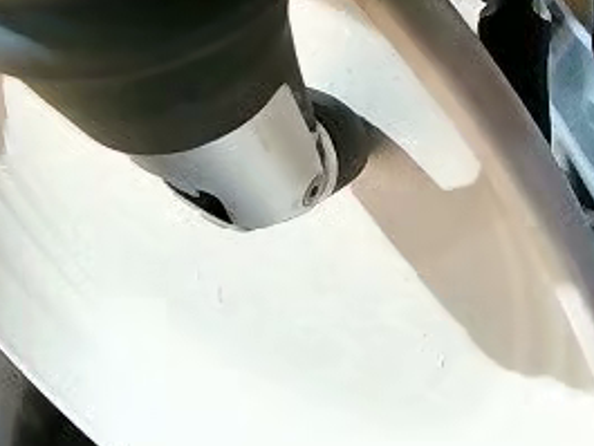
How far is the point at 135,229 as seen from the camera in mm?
207

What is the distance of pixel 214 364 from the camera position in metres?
0.217

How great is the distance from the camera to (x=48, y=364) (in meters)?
0.236

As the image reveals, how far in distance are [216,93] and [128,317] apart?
16.6 cm

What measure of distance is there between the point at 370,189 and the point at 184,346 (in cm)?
10.6

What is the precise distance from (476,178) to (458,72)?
42 millimetres

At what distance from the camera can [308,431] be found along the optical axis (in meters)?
0.206

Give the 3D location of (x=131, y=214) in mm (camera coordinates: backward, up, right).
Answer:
(-203, 3, -44)

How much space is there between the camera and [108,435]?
235mm

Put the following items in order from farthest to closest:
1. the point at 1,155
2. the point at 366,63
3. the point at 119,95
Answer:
1. the point at 1,155
2. the point at 366,63
3. the point at 119,95

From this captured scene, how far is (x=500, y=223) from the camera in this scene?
0.372ft

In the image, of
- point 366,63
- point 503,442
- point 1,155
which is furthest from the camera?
point 1,155

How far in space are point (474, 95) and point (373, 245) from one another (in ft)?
0.251

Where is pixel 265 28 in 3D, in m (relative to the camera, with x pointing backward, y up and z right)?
(-0.069, 0.019, -0.003)

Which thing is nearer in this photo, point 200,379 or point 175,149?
point 175,149

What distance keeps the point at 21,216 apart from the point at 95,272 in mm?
26

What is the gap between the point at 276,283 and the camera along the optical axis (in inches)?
7.19

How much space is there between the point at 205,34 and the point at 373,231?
85mm

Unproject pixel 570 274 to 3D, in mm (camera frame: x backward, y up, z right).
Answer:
(-76, -6, 30)

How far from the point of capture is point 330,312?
17.6cm

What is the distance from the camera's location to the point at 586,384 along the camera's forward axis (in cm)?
11.9

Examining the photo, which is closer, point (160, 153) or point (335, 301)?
point (160, 153)

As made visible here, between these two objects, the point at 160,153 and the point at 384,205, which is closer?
the point at 160,153
